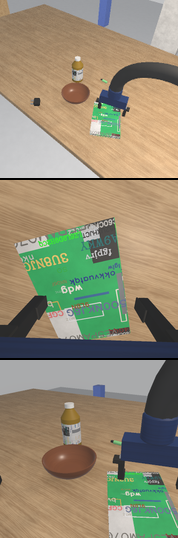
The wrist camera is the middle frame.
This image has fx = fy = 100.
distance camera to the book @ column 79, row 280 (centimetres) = 15
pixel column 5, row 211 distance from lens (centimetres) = 13
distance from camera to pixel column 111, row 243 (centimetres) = 13
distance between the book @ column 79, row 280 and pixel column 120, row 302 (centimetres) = 7
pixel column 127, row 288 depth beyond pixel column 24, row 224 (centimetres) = 3
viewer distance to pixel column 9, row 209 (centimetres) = 13
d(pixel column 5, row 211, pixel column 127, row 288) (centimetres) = 20
